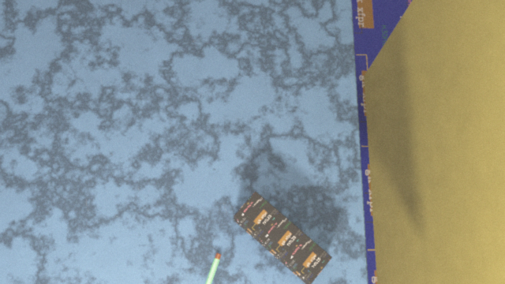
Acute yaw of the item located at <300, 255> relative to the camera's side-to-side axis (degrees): 41
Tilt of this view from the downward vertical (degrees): 17
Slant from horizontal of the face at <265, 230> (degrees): 0
